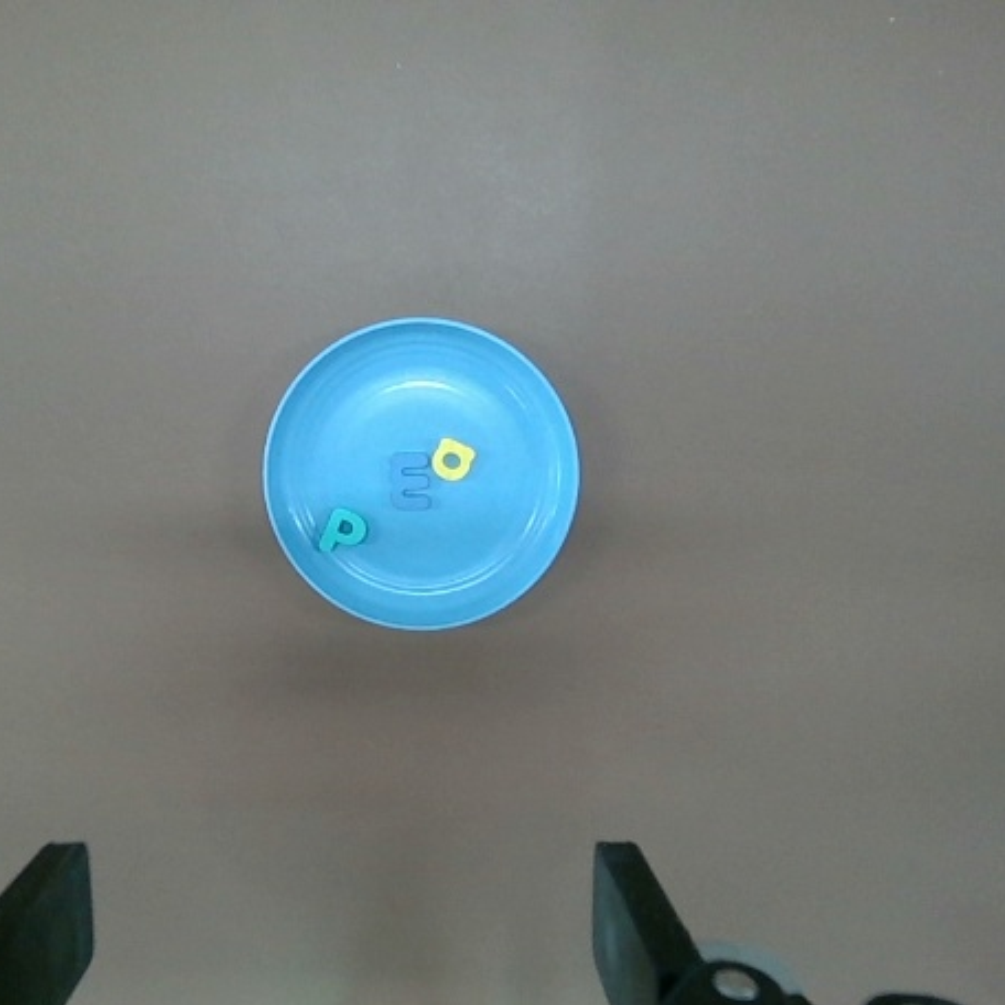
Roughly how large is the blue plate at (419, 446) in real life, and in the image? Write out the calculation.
True size ≈ 19.5 cm
Edge pixels: (265, 473), (578, 473)
Size in pixels = 578 - 265 = 313 px
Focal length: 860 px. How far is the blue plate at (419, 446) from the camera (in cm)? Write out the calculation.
Depth = focal length · true size / size in pixels = 860 · 19.5 / 313 = 53.6 cm
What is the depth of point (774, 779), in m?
0.60
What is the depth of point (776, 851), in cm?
61.2
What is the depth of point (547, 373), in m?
0.54
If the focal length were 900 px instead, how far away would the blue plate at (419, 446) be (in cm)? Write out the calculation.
Depth = focal length · true size / size in pixels = 900 · 19.5 / 313 = 56.1 cm
